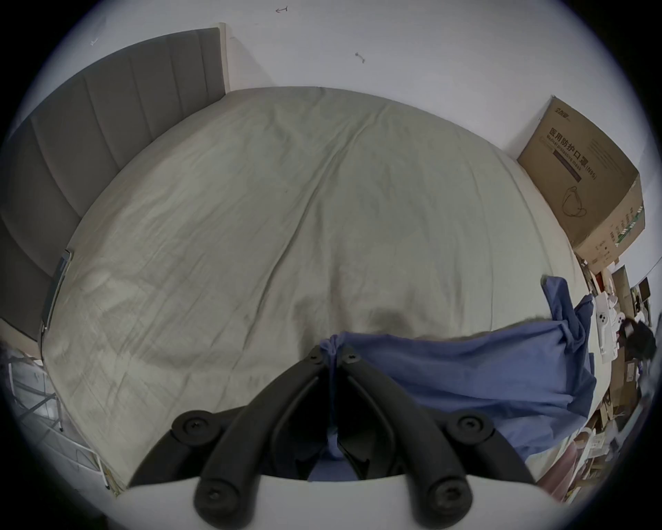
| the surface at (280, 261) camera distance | 7 inches |
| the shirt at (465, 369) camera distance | 6 inches |
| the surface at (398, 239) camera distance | 8 inches |
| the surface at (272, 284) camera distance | 7 inches |
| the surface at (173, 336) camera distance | 5 inches |
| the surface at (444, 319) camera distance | 7 inches |
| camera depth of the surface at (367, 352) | 6 inches |
